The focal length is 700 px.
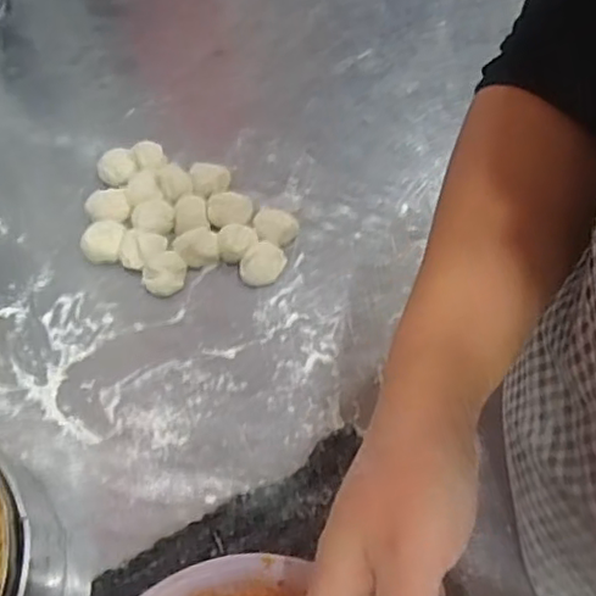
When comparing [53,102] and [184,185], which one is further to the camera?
[53,102]

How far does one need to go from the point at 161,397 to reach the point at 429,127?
0.337m

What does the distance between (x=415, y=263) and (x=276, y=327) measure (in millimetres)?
125

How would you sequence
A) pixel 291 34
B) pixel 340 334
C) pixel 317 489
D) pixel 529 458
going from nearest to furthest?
pixel 529 458
pixel 317 489
pixel 340 334
pixel 291 34

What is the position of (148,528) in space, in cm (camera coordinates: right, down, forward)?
(-10.1, 15.6, 50.1)

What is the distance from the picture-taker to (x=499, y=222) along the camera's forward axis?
1.078 ft

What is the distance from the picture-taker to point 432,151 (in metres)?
0.626

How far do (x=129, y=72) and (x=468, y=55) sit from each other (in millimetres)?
333

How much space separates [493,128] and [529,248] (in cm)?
6.4

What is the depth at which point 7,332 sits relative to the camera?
565 millimetres

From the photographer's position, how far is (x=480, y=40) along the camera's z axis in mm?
686

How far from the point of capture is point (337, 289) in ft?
1.863

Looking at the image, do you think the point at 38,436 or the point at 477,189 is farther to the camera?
the point at 38,436

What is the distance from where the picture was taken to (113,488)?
0.506 metres

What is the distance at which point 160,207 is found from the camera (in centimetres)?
58.9

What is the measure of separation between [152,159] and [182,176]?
0.035m

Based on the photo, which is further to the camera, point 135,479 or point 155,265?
point 155,265

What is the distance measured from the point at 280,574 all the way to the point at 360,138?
0.384m

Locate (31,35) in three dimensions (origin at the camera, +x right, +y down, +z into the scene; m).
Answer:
(-0.265, -0.262, 0.703)

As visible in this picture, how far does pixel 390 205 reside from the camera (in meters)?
0.600

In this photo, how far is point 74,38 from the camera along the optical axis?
0.700m

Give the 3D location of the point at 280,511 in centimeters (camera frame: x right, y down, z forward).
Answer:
(-1.1, 14.4, 49.3)

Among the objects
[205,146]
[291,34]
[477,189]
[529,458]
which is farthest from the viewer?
[291,34]
